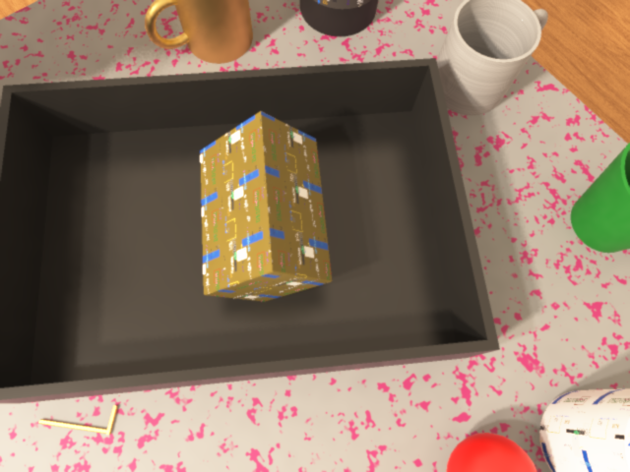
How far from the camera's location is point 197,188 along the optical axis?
0.461 metres

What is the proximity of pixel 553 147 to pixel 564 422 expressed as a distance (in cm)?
27.1

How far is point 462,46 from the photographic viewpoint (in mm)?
430

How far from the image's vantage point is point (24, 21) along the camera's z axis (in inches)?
20.64

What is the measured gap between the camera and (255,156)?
36.7cm

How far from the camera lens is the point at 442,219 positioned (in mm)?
428

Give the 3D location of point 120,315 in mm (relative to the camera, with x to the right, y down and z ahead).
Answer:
(-171, 70, 420)

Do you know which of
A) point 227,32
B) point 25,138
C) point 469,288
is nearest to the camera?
point 469,288

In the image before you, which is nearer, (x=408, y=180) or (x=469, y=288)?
(x=469, y=288)

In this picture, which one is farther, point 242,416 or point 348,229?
point 348,229

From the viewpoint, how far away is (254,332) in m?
0.418

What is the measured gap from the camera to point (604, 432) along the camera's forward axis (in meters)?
0.313

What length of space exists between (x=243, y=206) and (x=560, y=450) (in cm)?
30.5

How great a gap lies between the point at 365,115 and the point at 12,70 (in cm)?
37.6

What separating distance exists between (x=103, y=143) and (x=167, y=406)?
10.34 inches

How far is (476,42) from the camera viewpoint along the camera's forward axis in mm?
506

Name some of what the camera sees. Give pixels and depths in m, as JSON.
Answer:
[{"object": "box", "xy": [263, 212], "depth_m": 0.349}, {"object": "hex key", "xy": [84, 427], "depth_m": 0.389}, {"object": "mug", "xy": [207, 28], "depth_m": 0.464}]

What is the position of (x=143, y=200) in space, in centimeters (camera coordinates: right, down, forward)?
(-16.4, -3.4, 45.6)
